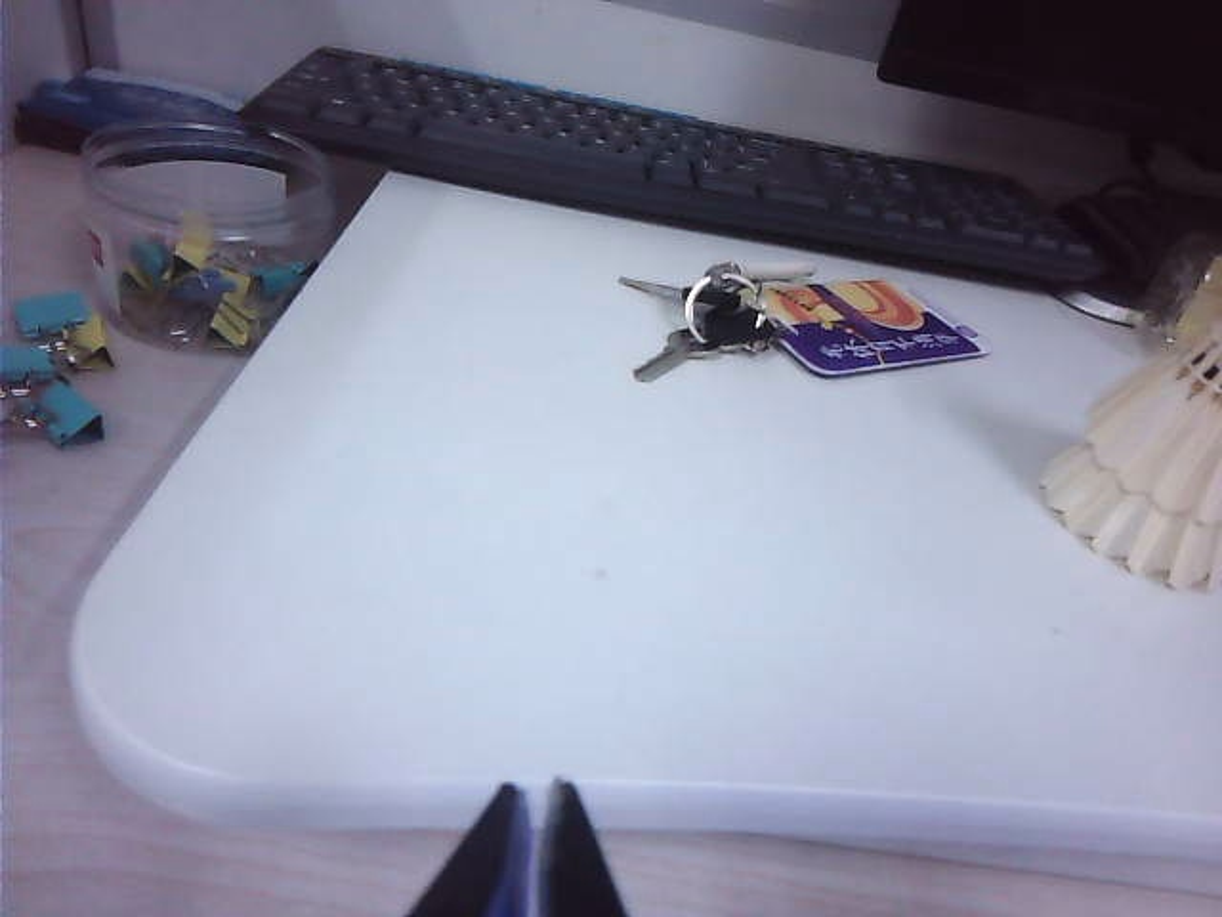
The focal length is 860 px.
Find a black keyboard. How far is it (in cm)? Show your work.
Pixel: (669, 161)
Opposite edges: (265, 90), (1120, 255)
Apparent span = √((1120 − 265)² + (255 − 90)²) = 871 px
Real span ≈ 46.2 cm
Depth = focal length × real span ÷ apparent span = 860 × 46.2 ÷ 871 = 45.6 cm
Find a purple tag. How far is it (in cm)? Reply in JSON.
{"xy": [793, 321], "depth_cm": 37.8}
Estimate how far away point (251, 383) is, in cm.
27.7
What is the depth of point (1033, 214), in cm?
49.1
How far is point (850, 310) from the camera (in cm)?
39.9
